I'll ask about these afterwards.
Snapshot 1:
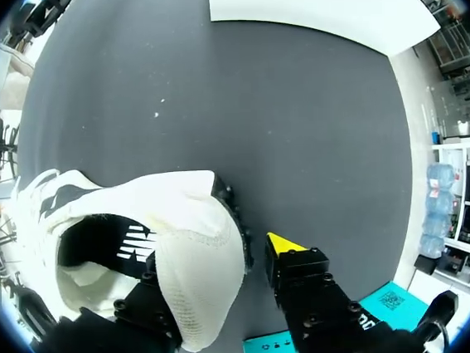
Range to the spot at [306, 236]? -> approximately 0.162 metres
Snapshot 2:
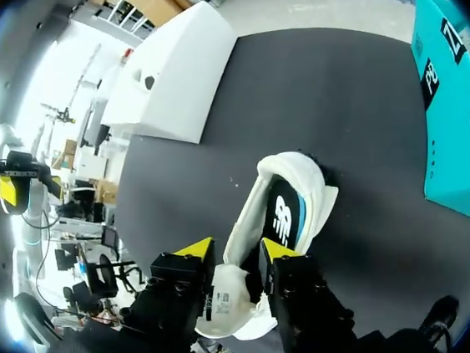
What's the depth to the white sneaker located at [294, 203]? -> approximately 0.153 metres
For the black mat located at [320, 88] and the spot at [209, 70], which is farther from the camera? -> the spot at [209, 70]
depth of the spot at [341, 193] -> approximately 0.204 metres
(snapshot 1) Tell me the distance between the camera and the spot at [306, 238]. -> approximately 0.162 metres
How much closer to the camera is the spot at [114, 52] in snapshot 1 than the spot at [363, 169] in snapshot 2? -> 0.054 metres
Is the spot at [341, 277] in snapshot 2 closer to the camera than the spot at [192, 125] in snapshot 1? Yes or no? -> no
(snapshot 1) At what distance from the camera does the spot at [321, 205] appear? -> approximately 0.161 metres
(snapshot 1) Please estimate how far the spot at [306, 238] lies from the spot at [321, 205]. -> approximately 0.037 metres
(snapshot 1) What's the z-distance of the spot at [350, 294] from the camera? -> approximately 0.173 metres
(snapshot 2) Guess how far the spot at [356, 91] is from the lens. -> approximately 0.201 metres
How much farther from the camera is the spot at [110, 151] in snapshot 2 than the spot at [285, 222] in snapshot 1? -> 2.764 metres
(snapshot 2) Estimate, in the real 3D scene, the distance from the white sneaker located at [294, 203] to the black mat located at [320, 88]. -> approximately 0.202 metres
